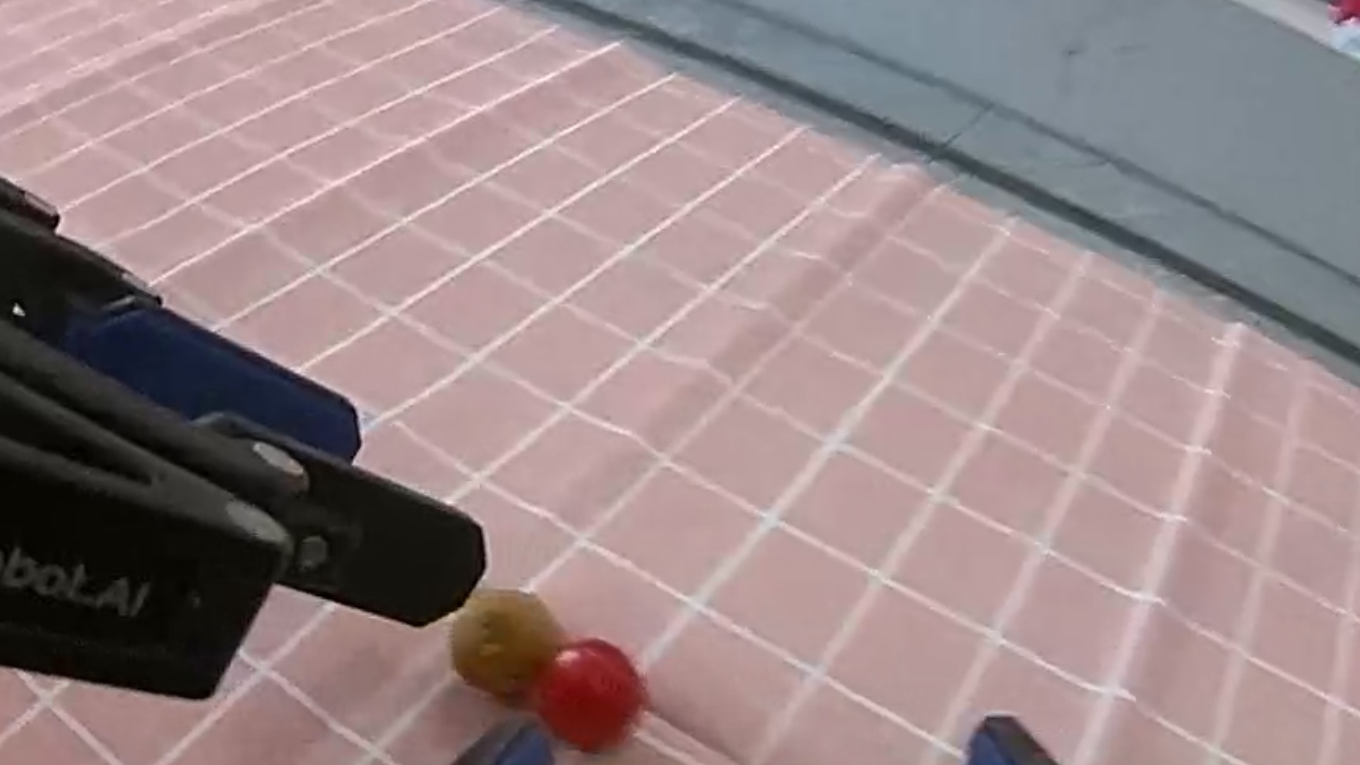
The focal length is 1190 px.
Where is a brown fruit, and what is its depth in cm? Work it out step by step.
Position in the image: (500, 641)
Edges: (476, 688), (531, 595)
Apparent size = sqrt((531 - 476)**2 + (688 - 595)**2) = 108 px
Real size ~ 2.7 cm
Distance = focal length * real size / apparent size = 1190 * 2.7 / 108 = 29.8 cm
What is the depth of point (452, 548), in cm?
16.8
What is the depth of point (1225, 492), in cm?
41.8
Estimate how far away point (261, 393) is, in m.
0.18
